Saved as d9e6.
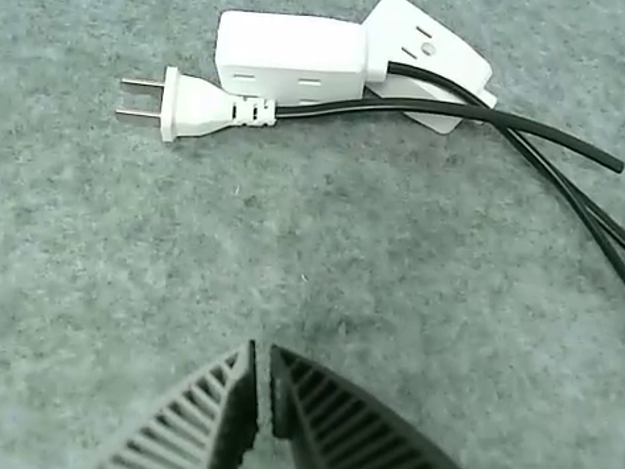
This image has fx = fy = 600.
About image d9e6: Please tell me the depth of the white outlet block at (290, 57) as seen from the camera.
About 165 millimetres
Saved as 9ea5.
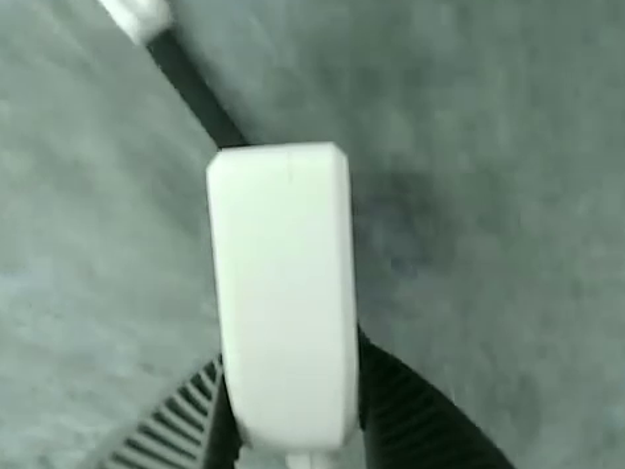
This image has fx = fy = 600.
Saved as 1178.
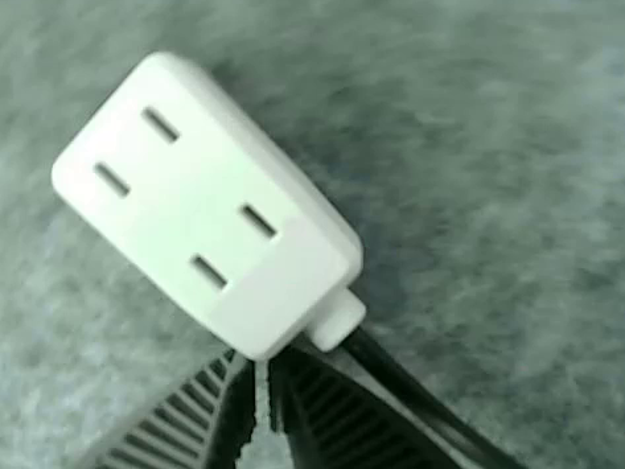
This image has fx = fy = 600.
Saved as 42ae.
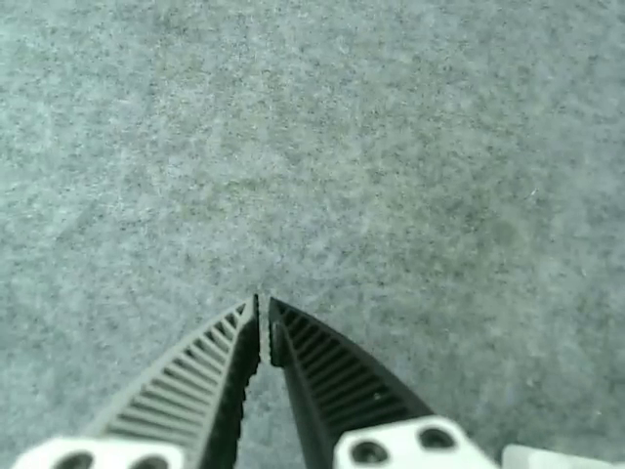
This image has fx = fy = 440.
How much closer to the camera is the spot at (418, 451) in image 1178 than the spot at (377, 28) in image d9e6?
94 millimetres
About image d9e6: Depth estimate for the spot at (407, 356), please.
About 168 millimetres
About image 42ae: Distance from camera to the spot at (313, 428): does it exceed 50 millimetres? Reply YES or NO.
YES
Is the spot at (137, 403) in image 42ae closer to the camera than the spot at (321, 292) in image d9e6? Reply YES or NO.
YES
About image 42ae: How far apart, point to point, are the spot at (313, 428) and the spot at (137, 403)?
About 33 millimetres
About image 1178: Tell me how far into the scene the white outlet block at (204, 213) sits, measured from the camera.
About 96 millimetres
